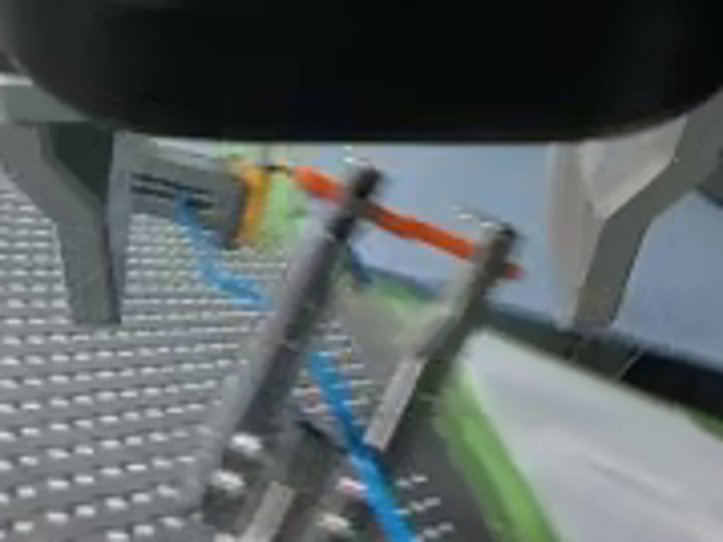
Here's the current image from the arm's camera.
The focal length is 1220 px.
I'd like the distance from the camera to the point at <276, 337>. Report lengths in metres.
Approx. 0.190 m.
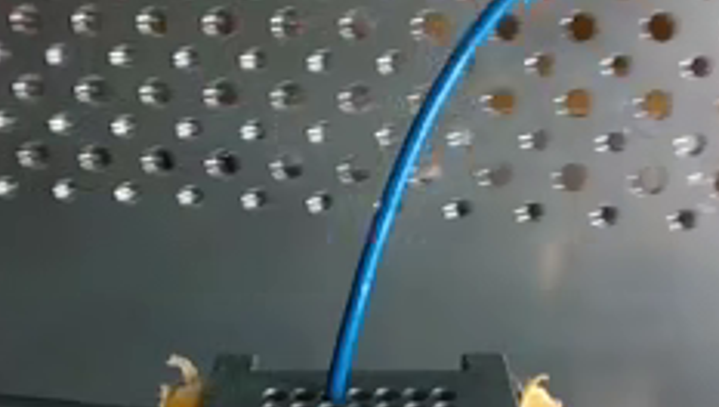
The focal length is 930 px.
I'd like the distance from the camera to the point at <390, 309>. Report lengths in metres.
Approx. 0.270 m.
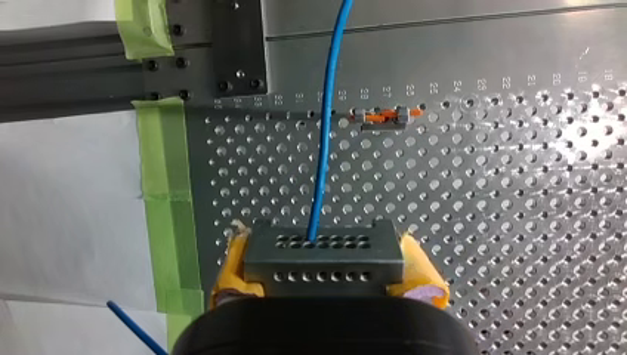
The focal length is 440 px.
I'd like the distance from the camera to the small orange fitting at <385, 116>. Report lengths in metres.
Approx. 0.251 m.
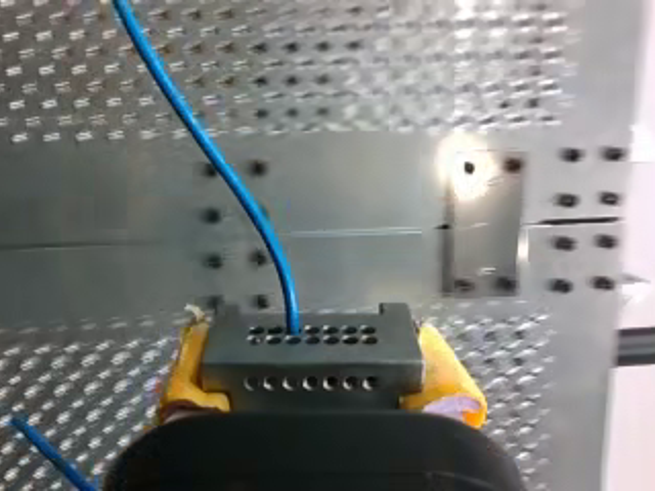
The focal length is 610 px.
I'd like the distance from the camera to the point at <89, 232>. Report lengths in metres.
Approx. 0.400 m.
